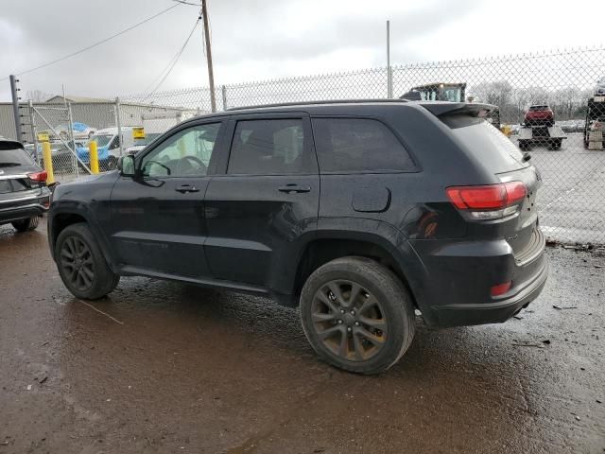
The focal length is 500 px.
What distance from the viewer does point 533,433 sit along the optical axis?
8.79ft

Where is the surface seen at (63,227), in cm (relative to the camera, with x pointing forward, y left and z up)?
(517, 248, 0)

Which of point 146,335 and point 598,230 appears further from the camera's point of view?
point 598,230

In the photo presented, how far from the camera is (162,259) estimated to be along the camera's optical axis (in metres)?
4.28

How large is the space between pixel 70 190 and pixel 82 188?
183 millimetres

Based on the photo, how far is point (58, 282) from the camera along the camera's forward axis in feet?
18.8

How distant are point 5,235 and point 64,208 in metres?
4.87

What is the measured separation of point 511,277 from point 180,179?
2.63 m

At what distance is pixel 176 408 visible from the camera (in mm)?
3023

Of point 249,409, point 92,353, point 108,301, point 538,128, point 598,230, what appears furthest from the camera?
point 538,128

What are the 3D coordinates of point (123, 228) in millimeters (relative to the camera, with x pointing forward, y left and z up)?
(4492, 1619, -13)

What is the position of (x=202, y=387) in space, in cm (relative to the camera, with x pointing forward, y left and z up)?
(325, 65, -105)

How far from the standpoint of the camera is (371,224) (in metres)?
3.13

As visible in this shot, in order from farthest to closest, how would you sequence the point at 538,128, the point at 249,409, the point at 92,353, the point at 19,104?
the point at 538,128, the point at 19,104, the point at 92,353, the point at 249,409

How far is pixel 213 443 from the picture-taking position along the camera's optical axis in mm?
2689

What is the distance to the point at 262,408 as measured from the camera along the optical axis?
118 inches

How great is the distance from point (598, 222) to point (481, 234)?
18.4 feet

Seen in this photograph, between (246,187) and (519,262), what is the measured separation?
1933 millimetres

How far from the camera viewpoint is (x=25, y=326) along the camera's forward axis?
4.41m

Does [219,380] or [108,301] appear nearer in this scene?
[219,380]

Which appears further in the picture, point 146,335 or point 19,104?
point 19,104

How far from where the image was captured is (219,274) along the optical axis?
395 centimetres

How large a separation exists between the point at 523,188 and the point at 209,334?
8.59 feet
